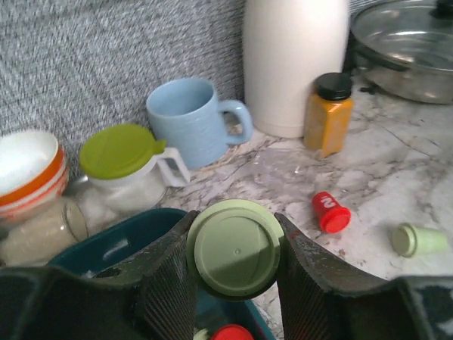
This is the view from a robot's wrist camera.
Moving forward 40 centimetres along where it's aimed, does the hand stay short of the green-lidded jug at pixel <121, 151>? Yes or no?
no
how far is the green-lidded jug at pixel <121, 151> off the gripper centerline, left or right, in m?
left 0.126 metres
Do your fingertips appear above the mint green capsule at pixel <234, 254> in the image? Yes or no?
yes
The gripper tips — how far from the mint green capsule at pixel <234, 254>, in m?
0.041 metres
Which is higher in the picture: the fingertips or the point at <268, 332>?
the fingertips
